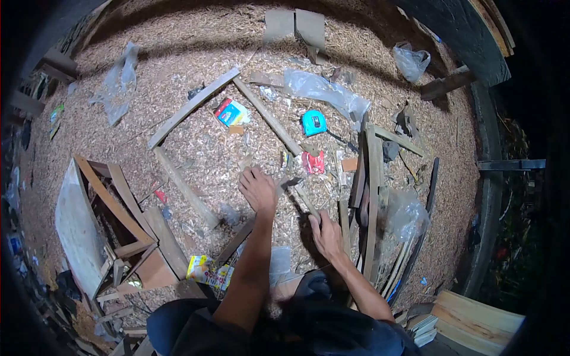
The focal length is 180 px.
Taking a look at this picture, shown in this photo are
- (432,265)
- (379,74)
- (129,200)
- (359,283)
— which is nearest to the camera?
(359,283)

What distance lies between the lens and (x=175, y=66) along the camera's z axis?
18.49 inches

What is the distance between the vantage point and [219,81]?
45.5 centimetres

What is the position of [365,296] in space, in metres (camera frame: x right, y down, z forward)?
(0.197, 0.273, 0.325)

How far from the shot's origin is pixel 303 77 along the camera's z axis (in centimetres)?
54.6

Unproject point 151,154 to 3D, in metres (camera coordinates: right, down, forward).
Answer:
(-0.391, -0.072, 0.448)

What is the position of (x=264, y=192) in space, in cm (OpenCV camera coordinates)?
(-4.3, 3.7, 49.5)

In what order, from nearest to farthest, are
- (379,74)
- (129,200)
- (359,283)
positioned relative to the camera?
(359,283)
(129,200)
(379,74)

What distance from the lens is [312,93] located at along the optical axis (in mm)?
545

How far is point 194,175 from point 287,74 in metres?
0.441

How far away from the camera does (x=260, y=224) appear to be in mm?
417

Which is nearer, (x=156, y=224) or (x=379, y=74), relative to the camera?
(x=156, y=224)

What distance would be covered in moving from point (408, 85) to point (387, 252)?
73.0 centimetres

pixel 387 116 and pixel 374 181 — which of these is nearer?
pixel 374 181

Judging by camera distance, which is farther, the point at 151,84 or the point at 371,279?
the point at 371,279

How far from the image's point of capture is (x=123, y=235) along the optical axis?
0.345m

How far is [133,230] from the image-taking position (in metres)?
0.358

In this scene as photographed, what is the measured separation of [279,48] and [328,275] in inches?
31.14

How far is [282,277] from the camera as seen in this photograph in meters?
0.543

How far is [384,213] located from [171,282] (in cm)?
70.9

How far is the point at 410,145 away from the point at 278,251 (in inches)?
25.74

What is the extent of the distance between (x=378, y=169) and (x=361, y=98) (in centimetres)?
27.3

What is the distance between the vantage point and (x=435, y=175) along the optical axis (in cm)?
63.3
